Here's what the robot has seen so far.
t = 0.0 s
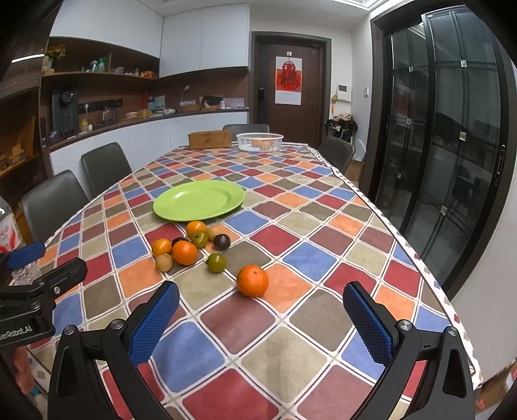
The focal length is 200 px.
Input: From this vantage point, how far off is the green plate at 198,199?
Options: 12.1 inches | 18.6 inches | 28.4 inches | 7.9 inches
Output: 18.6 inches
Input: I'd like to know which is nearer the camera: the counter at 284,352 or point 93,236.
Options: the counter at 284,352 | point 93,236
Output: the counter at 284,352
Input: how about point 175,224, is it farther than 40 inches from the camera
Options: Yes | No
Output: No
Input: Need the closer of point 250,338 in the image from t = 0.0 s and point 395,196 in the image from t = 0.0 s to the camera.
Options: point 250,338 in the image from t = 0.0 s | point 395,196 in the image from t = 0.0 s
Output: point 250,338 in the image from t = 0.0 s
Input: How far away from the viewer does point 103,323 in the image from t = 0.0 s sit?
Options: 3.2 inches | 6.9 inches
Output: 6.9 inches
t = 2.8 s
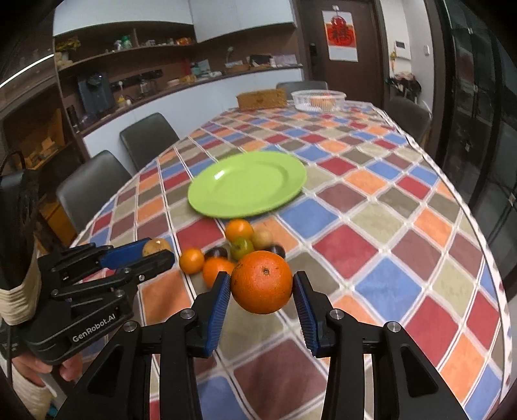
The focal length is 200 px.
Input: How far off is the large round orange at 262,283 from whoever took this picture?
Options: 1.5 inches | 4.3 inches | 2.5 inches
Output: 4.3 inches
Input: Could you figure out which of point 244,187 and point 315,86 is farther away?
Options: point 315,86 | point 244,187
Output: point 315,86
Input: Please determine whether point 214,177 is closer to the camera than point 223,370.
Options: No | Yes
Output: No
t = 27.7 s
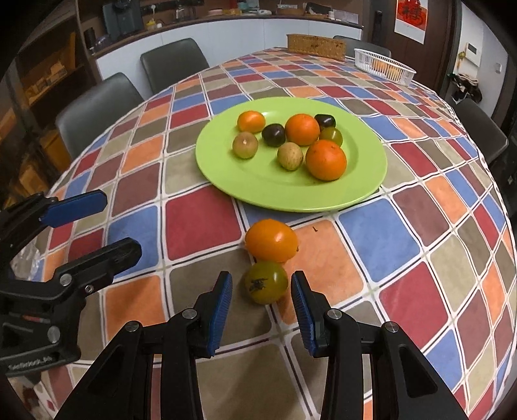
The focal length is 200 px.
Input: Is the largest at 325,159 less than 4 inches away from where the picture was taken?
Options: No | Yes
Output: No
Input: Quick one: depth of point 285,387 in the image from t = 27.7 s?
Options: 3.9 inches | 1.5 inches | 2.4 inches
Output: 3.9 inches
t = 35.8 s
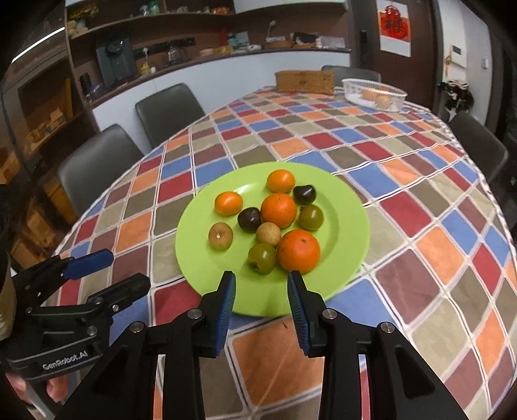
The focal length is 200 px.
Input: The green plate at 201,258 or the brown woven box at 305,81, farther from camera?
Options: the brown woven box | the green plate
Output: the brown woven box
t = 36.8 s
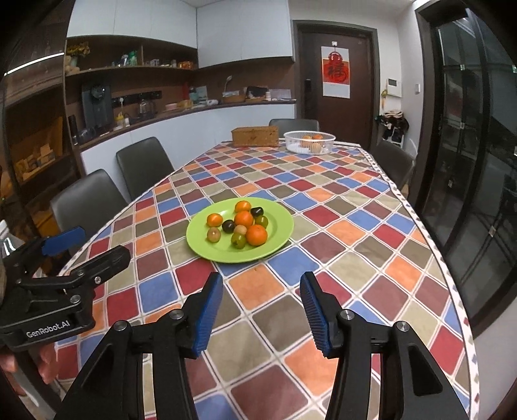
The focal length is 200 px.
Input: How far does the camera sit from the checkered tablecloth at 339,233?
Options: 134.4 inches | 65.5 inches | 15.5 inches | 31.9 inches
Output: 15.5 inches
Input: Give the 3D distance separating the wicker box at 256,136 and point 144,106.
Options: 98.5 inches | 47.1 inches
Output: 47.1 inches
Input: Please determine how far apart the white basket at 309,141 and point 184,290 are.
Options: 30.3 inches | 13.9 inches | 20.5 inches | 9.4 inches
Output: 30.3 inches
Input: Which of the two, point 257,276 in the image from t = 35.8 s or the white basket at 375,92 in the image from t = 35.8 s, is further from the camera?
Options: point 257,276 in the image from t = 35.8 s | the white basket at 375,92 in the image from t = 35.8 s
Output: the white basket at 375,92 in the image from t = 35.8 s
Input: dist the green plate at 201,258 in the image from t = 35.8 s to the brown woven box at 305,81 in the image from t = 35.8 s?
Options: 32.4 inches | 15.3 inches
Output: 32.4 inches
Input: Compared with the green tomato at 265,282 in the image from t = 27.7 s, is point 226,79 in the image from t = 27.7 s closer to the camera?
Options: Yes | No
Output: No
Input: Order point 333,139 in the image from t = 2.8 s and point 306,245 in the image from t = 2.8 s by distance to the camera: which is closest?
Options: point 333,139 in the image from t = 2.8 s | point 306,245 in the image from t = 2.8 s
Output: point 306,245 in the image from t = 2.8 s
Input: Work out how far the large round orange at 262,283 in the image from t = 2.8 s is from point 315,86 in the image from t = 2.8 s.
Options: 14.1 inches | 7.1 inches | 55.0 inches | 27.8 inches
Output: 55.0 inches
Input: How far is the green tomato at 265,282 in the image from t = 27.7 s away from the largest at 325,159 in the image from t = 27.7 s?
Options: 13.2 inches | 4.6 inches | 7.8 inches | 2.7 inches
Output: 4.6 inches
